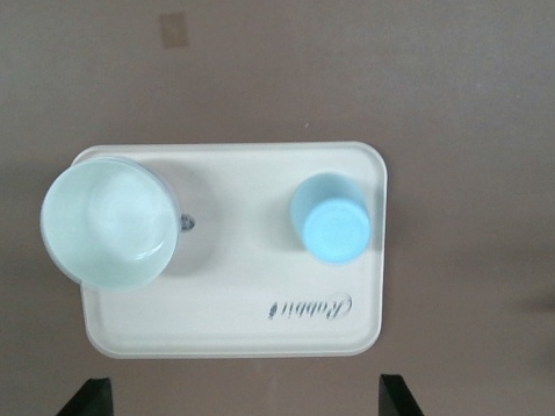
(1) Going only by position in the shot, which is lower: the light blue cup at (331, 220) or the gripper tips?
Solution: the gripper tips
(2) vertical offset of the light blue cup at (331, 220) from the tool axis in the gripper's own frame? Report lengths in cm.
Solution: up: 4.0 cm
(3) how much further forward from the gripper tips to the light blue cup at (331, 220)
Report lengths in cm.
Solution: 19.9 cm
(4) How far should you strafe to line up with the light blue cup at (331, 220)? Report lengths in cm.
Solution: right: 5.4 cm
